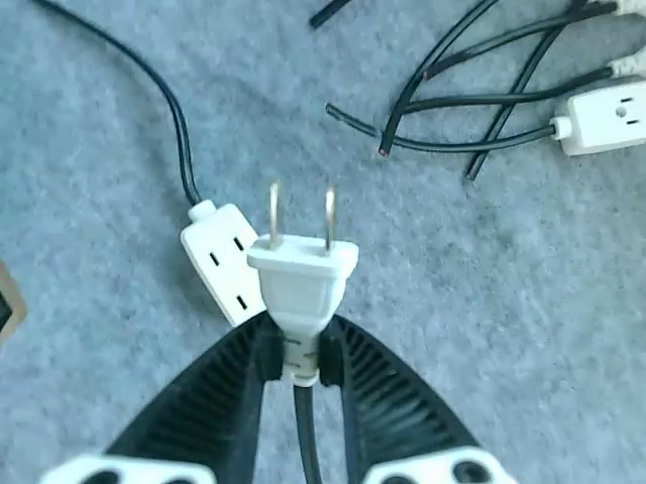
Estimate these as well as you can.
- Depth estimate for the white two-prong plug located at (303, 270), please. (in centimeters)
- 10.0 centimeters.
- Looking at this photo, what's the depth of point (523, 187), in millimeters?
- 239 millimeters.
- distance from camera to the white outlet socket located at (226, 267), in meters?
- 0.194 meters.
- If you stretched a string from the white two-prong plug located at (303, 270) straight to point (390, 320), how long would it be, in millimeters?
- 127 millimeters.
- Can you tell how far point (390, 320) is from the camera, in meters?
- 0.219 meters.
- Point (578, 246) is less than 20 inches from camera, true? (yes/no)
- Yes.
